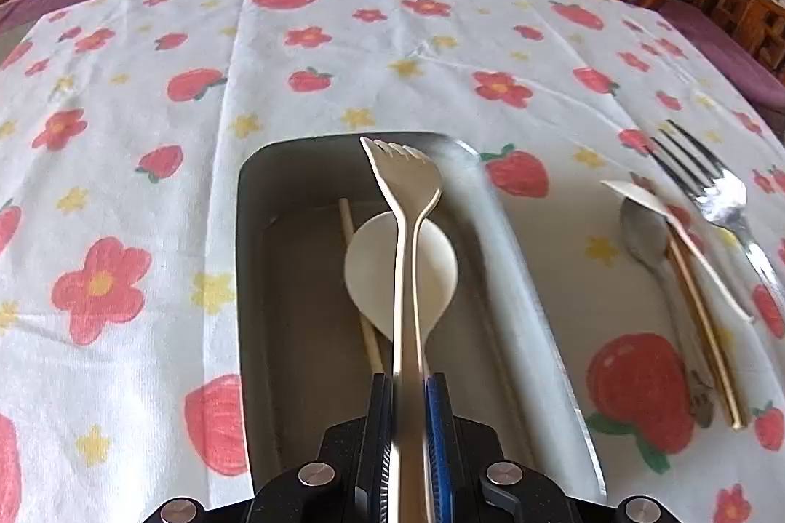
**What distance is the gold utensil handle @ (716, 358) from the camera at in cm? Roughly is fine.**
24

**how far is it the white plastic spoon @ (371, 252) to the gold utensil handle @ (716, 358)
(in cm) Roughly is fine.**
23

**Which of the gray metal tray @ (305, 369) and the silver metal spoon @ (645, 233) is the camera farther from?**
silver metal spoon

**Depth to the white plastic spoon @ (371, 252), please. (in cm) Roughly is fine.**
21

